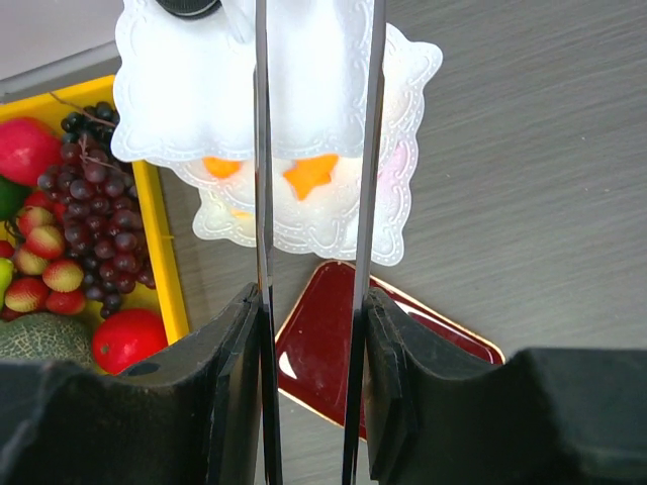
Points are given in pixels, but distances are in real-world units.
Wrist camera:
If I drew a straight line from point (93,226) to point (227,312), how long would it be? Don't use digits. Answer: three hundred sixty-nine millimetres
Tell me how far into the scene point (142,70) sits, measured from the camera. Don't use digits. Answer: two hundred twenty-four millimetres
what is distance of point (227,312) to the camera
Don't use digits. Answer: one hundred eight millimetres
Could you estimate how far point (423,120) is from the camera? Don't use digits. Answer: four hundred sixty-four millimetres
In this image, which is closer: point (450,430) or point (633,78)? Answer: point (450,430)
